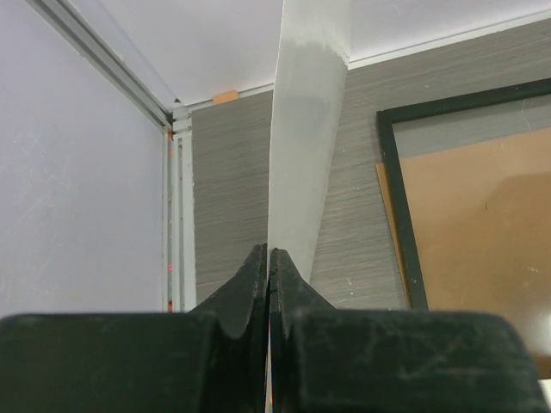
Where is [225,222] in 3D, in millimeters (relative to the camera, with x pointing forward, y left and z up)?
(628, 83, -27)

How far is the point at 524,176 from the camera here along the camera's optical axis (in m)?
0.522

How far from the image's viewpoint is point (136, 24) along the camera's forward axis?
0.555 metres

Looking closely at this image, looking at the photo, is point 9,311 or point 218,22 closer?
point 9,311

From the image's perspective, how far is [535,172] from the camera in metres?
0.521

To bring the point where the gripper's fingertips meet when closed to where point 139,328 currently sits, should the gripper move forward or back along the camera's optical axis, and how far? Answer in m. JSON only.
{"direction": "back", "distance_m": 0.116}

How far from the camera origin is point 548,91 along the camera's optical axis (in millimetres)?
553

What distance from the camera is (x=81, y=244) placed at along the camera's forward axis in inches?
18.86

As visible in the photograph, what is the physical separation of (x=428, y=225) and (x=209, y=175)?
0.373 meters

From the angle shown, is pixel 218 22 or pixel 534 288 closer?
pixel 534 288

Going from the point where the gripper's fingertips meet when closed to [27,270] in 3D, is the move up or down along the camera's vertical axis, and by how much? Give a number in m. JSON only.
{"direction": "down", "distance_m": 0.050}

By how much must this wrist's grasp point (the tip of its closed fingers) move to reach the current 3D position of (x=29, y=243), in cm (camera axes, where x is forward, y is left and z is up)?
(25.6, 26.8, -2.2)

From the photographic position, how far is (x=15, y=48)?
430 mm

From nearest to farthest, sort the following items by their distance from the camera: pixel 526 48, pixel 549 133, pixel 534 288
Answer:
1. pixel 534 288
2. pixel 549 133
3. pixel 526 48

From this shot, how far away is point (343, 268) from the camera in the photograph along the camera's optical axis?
0.553 meters

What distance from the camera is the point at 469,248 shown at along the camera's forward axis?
1.672ft

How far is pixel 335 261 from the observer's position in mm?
559

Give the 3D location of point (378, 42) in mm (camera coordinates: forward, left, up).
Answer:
(636, -176, 280)

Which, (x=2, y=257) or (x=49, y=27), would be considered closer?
(x=2, y=257)

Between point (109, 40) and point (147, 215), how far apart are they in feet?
0.924

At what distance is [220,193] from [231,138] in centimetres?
10.6

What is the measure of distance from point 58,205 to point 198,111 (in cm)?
34.8

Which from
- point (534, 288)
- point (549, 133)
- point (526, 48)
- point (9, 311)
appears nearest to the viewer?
point (9, 311)

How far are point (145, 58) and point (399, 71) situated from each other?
0.430 metres

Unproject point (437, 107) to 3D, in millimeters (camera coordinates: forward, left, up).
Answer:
(589, -257, 158)

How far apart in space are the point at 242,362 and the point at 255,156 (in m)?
0.618

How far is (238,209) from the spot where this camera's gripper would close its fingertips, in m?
0.485
